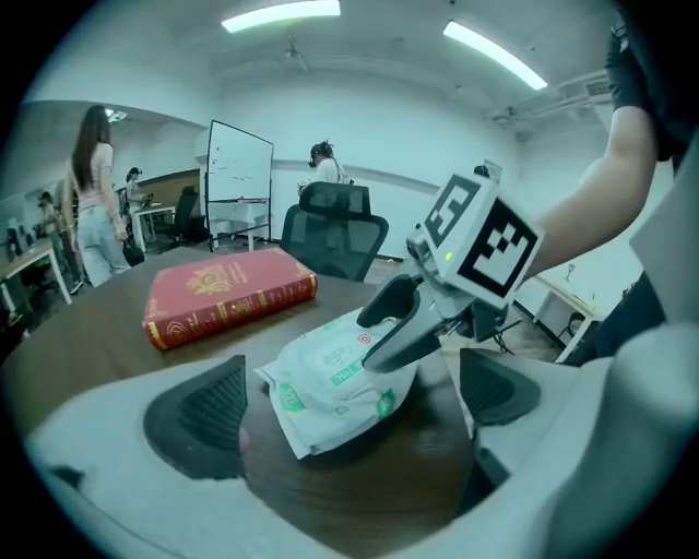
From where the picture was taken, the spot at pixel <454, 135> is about 1.992 metres away.
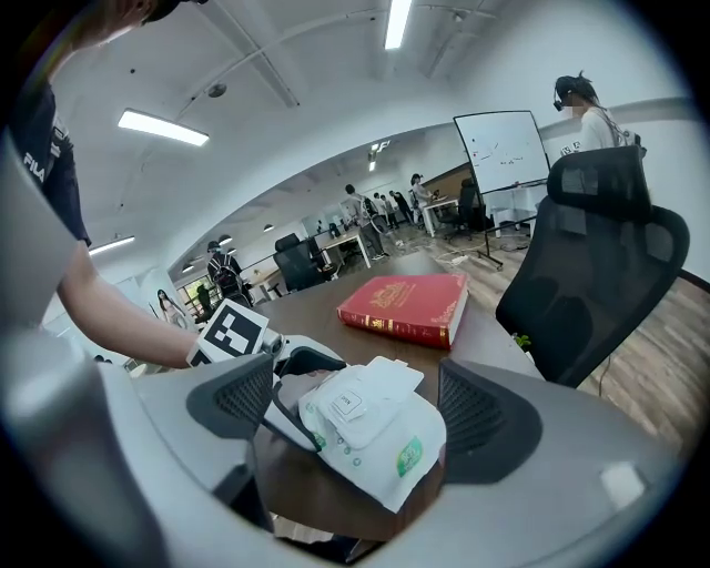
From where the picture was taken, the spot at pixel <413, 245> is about 3.775 metres away.
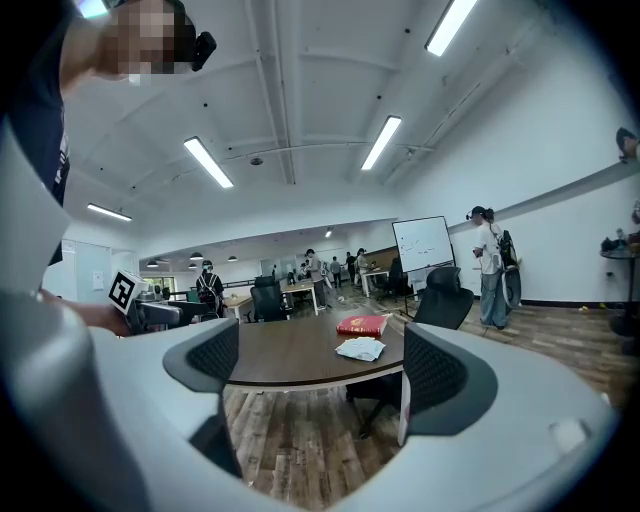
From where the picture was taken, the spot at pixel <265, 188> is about 3.712 metres away.
